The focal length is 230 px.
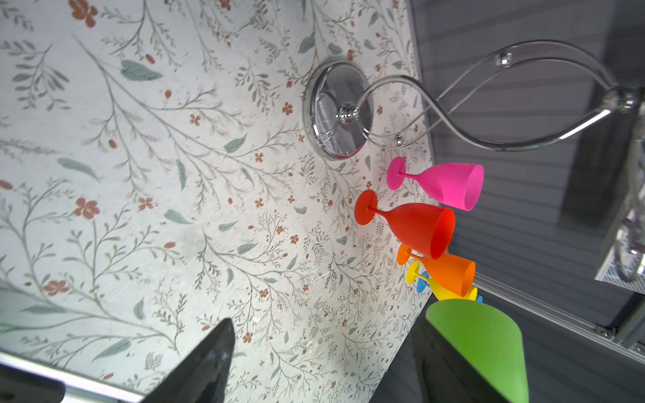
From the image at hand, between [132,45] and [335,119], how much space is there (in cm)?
25.2

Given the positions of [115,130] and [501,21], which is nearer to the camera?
[115,130]

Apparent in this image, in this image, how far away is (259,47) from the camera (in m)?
0.29

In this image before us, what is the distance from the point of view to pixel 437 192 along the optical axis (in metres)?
0.44

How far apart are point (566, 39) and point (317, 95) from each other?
408 millimetres

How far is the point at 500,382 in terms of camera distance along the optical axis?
0.17 meters

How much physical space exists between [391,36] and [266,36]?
0.27 metres

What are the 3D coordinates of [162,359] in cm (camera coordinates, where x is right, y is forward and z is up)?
(-21.3, 29.9, -19.5)

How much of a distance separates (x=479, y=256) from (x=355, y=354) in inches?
22.41

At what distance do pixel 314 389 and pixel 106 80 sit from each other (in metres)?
0.63

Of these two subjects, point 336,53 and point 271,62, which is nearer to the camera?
point 271,62

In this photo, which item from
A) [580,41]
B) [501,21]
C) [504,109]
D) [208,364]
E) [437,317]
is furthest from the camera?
[504,109]

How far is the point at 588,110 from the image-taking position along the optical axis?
39.4cm

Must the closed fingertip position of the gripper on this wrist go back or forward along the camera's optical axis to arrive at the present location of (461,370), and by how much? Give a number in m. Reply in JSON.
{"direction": "back", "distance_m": 0.028}

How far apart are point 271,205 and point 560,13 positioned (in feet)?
1.72

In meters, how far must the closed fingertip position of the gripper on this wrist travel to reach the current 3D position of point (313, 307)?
0.40

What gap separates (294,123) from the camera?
0.34 meters

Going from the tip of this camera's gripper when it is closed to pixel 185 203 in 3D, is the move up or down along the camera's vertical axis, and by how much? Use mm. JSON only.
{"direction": "up", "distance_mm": 49}

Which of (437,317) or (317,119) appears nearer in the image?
(437,317)

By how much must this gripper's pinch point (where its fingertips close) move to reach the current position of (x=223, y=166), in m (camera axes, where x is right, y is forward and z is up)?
(-0.128, 0.200, 0.094)

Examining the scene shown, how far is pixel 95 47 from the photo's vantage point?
203 millimetres

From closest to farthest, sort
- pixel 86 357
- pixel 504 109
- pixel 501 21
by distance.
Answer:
pixel 86 357 < pixel 501 21 < pixel 504 109

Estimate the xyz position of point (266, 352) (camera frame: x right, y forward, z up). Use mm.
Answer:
(-102, 410, -255)

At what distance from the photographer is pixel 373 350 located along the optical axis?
66.7cm

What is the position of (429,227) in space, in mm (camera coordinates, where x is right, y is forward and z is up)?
(168, 355, -37)

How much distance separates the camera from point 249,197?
32.6 centimetres

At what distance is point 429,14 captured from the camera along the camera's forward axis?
0.47m
